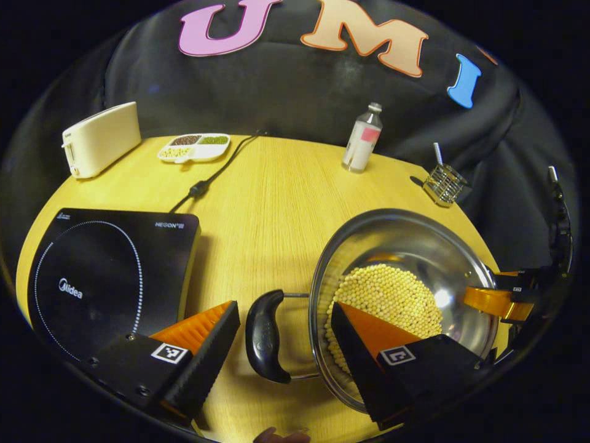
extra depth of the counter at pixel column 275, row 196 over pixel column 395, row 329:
199 mm
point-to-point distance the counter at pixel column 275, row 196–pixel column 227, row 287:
169 mm
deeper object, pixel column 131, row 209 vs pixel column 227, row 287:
Pixel column 131, row 209
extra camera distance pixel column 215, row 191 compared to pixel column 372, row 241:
68 mm
